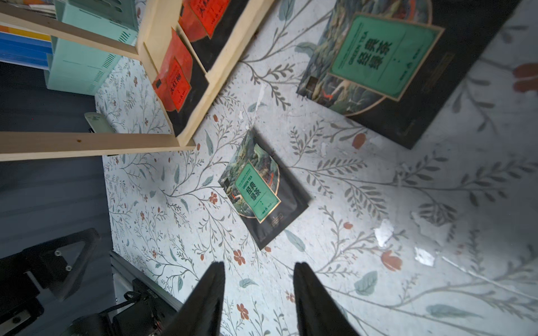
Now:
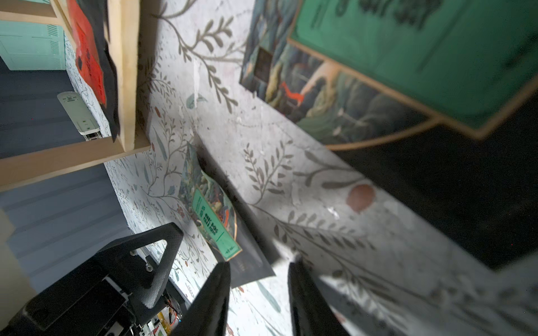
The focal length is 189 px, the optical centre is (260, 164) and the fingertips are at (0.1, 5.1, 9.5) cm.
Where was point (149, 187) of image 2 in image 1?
[176, 187]
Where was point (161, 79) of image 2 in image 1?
[228, 96]
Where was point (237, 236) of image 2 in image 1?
[278, 190]
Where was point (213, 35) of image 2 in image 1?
[280, 71]
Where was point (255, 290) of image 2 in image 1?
[283, 241]
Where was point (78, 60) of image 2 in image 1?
[158, 82]
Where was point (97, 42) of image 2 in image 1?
[195, 69]
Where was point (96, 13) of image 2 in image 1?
[202, 53]
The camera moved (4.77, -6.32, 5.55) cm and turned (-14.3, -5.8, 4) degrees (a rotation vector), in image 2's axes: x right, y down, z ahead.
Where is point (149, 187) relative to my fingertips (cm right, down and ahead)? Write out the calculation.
Same point in image 1: (176, 187)
Lens distortion: small
With the camera's turn undone = (176, 187) rotated by (14.3, 5.8, -4) degrees = (198, 145)
Shift in x = 198 - 149 = 49 px
Pixels from centre = 198 - 260 = -62 px
Depth = (focal length * move right - pixels from centre * move ahead) / shift = (189 * 4.77 - (-62) * 5.55) / 49 = (901.53 - (-344.1)) / 49 = 1245.63 / 49 = 25.4 cm
Right of the camera ≈ -14.9 cm
Down from the camera ≈ 2.8 cm
Offset = (right, down, depth) - fingertips = (-14.9, 2.8, 25.4) - (0.1, 5.1, 9.5) = (-15.0, -2.3, 15.9) cm
Would the fingertips close on that exact spot? no
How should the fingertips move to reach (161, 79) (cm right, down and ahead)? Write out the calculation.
Same point in image 1: (228, 96)
Lens distortion: small
With the camera's turn undone = (228, 96) rotated by (14.3, 5.8, -4) degrees = (238, 40)
Shift in x = 238 - 161 = 77 px
Pixels from centre = 238 - 260 = -22 px
Depth = (focal length * move right - pixels from centre * move ahead) / shift = (189 * 4.77 - (-22) * 5.55) / 77 = (901.53 - (-122.1)) / 77 = 1023.63 / 77 = 13.3 cm
Right of the camera ≈ -7.0 cm
Down from the camera ≈ -5.5 cm
Offset = (right, down, depth) - fingertips = (-7.0, -5.5, 13.3) - (0.1, 5.1, 9.5) = (-7.1, -10.6, 3.8) cm
Would the fingertips close on that exact spot? no
